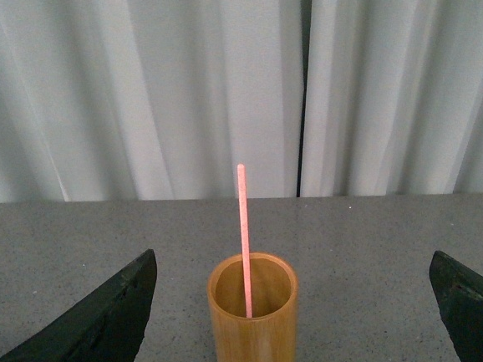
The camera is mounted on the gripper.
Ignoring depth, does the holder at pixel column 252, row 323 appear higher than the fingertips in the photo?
No
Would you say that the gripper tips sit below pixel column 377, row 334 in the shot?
No
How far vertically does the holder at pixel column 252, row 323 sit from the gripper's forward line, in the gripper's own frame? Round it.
Down: 15 cm
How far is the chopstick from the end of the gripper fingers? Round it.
~22 cm
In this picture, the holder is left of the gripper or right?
Left
